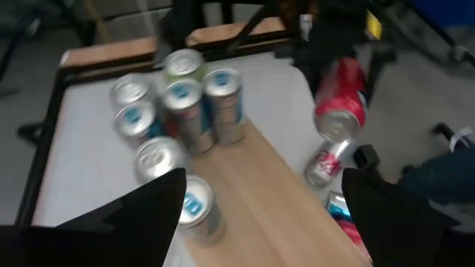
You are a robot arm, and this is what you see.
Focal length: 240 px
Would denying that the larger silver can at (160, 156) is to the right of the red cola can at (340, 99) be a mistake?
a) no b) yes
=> a
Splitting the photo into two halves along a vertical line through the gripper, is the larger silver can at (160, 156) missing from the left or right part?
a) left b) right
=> b
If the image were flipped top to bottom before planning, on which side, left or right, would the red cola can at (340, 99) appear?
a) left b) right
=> b
